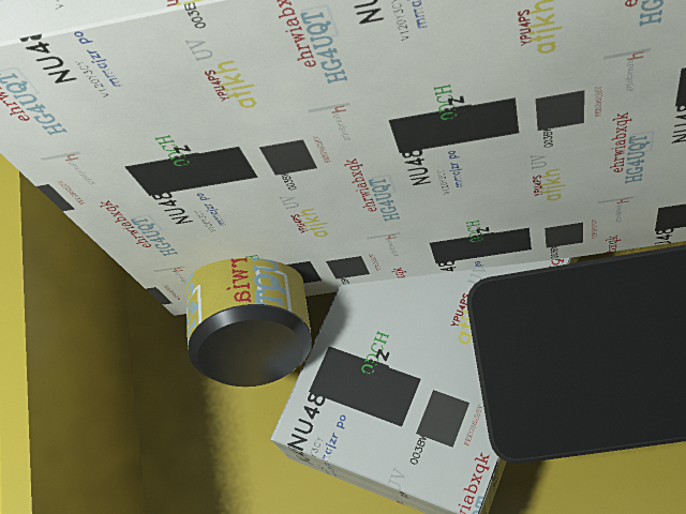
camera range to the surface at (x=71, y=484)	362 mm.
larger camera distance the surface at (x=391, y=9) or the surface at (x=533, y=374)	The surface at (x=533, y=374).
the surface at (x=81, y=232) depth from viewpoint	446 mm.
additional distance the surface at (x=314, y=458) beyond the surface at (x=90, y=3)	137 mm.
camera range to the surface at (x=570, y=216)	378 mm.
